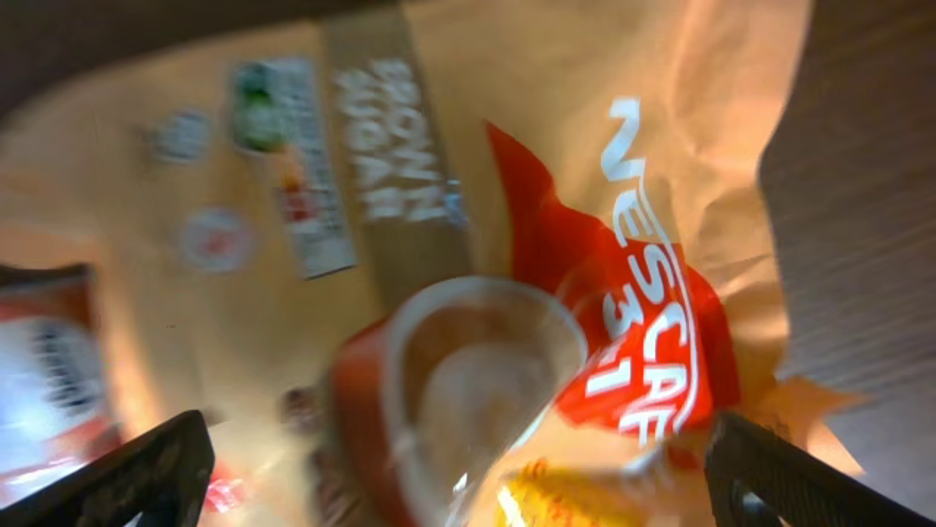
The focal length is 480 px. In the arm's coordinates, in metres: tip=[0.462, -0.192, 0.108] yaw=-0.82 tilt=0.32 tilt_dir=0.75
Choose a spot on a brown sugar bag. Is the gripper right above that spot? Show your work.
Brown sugar bag: at (364, 132)
Going straight down, the gripper lands at: (464, 336)
Offset right in the image: about -0.035 m
Offset up in the image: about 0.072 m
Image right, in the arm's axes = (cos(yaw), sin(yaw)) = (cos(-0.82), sin(-0.82)) = (0.682, -0.731)
Image up, in the arm's axes = (-sin(yaw), cos(yaw)) = (0.731, 0.682)
Move = offset right * image right + offset up * image up = -0.035 * (0.682, -0.731) + 0.072 * (0.731, 0.682) = (0.029, 0.075) m
Target = tip + move = (0.462, -0.192) + (0.029, 0.075) = (0.491, -0.117) m
Length of the move = sqrt(0.029^2 + 0.075^2) = 0.080 m
Lined up (within 0.02 m)? 0.080 >= 0.02, so no
